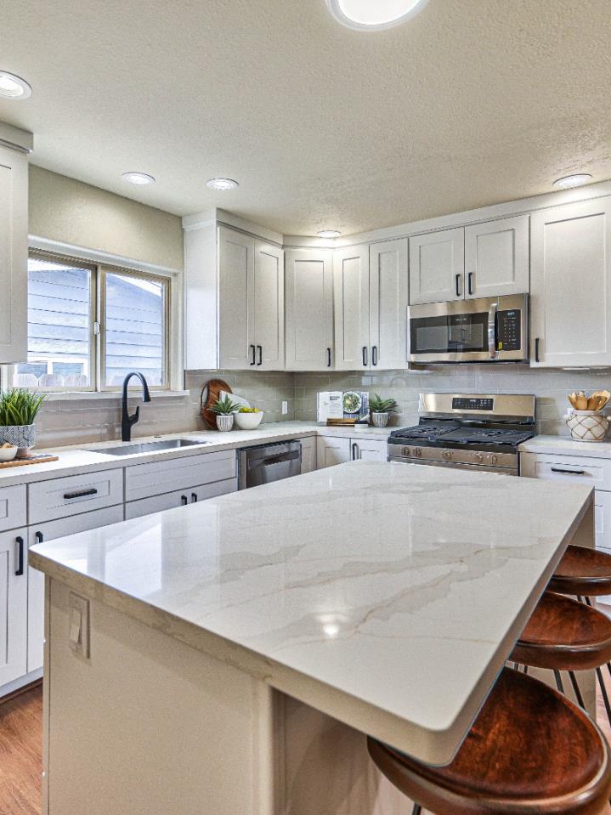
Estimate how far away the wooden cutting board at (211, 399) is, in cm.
377.5
